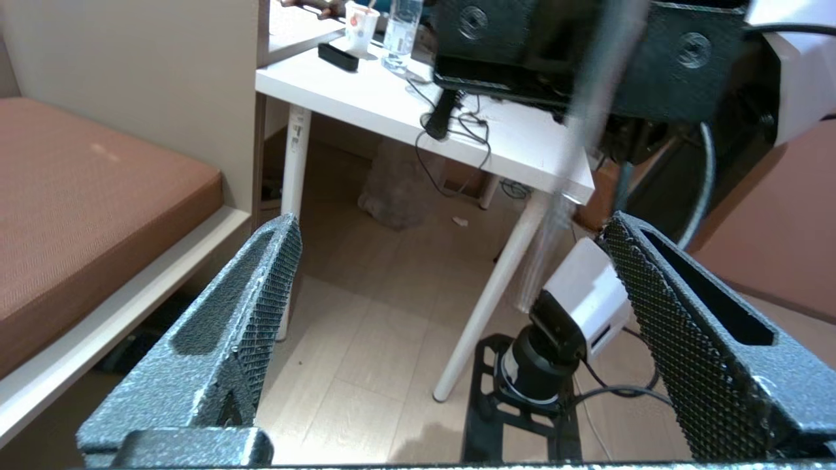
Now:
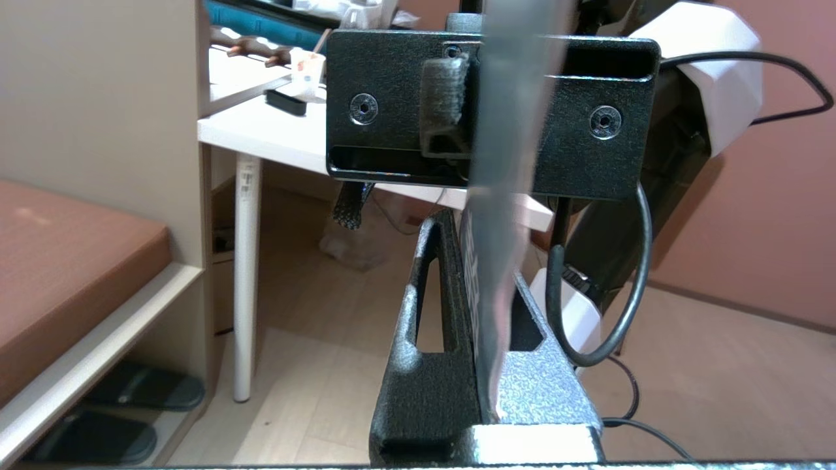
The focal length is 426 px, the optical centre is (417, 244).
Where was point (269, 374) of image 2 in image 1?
[303, 319]
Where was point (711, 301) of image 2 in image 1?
[751, 292]
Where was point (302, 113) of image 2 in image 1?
[353, 69]
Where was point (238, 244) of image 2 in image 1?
[285, 192]
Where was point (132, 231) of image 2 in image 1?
[191, 173]
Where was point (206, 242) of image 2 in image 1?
[256, 188]
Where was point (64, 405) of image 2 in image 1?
[132, 322]
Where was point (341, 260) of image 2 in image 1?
[377, 218]
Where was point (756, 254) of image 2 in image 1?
[808, 249]
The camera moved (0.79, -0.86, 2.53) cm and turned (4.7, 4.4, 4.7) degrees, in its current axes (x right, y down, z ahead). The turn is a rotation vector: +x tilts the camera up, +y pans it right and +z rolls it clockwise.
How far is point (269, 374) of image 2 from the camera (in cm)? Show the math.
In image 1: (303, 319)
Lens distortion: small
Without the rotation = (303, 319) rotated by (-4.7, -4.4, -4.7) degrees = (273, 369)
Disparity in y = 369 - 374 = -5 px, too small to triangulate
Depth: about 115.3 cm
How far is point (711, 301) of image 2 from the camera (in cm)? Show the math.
In image 1: (751, 292)
Lens distortion: small
Without the rotation = (751, 292) rotated by (-4.7, -4.4, -4.7) degrees = (708, 299)
Disparity in x = 708 - 711 = -3 px, too small to triangulate
Depth: about 219.0 cm
